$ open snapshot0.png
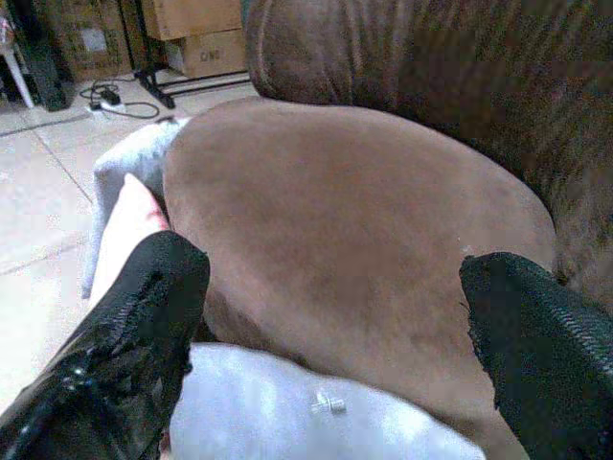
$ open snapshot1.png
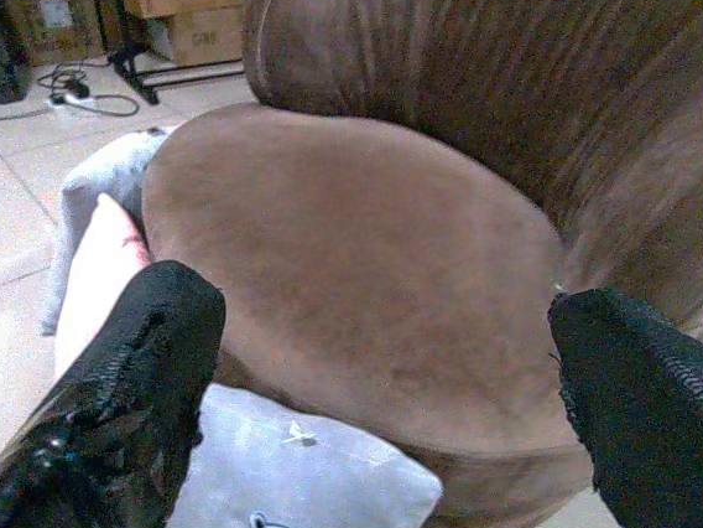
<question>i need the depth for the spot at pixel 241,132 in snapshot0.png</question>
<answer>~23.0 inches</answer>
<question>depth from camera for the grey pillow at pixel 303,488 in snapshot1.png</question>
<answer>~14.2 inches</answer>
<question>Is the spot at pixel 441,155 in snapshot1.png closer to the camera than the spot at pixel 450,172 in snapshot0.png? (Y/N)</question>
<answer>N</answer>
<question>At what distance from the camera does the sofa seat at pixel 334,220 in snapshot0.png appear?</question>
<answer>~17.0 inches</answer>
